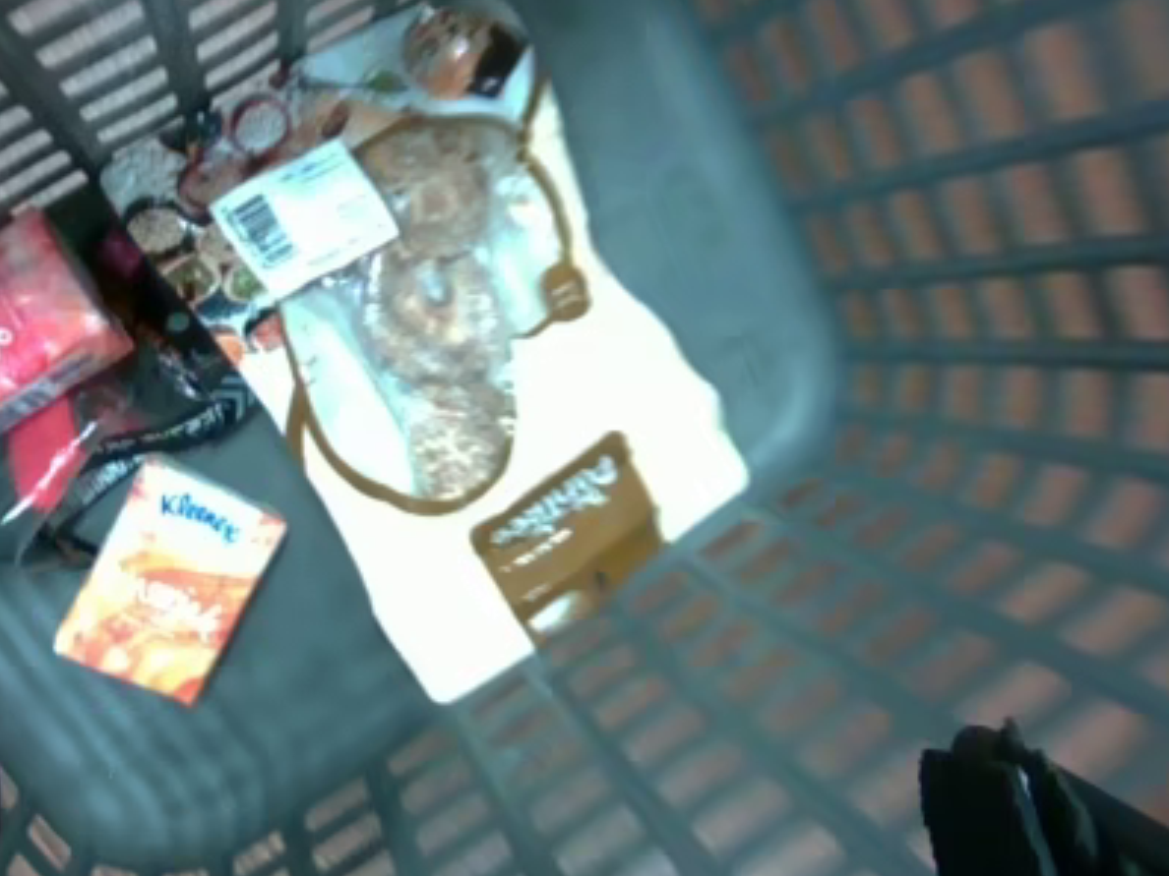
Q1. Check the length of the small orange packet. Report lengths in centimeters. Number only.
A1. 7.2

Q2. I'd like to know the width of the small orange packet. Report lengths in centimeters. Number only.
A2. 5.0

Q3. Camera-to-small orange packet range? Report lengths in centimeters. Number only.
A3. 32.1

